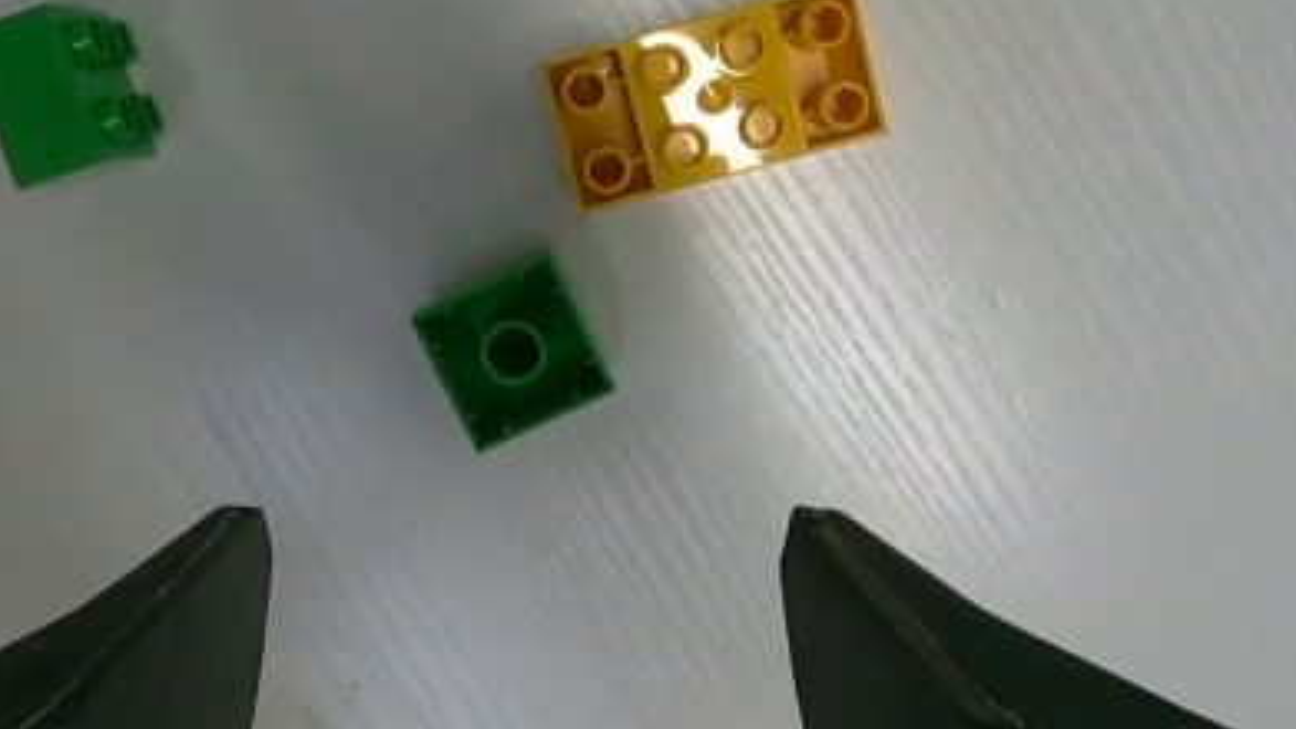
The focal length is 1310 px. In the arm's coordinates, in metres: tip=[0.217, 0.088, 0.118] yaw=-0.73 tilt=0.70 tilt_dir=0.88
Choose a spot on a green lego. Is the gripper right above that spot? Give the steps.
Green lego: pixel (48, 67)
Where the gripper would land: (548, 368)
Offset right in the image ~ -0.094 m
Offset up in the image ~ 0.060 m
Image right, in the arm's axes = (cos(yaw), sin(yaw)) = (cos(-0.73), sin(-0.73)) = (0.745, -0.667)
Image up, in the arm's axes = (-sin(yaw), cos(yaw)) = (0.667, 0.745)
Move = offset right * image right + offset up * image up = -0.094 * (0.745, -0.667) + 0.060 * (0.667, 0.745) = (-0.030, 0.107) m
Target = tip + move = (0.217, 0.088) + (-0.030, 0.107) = (0.187, 0.195) m
Distance to move = sqrt((-0.030)**2 + 0.107**2) = 0.111 m
Lined up (within 0.02 m)? 0.111 >= 0.02, so no
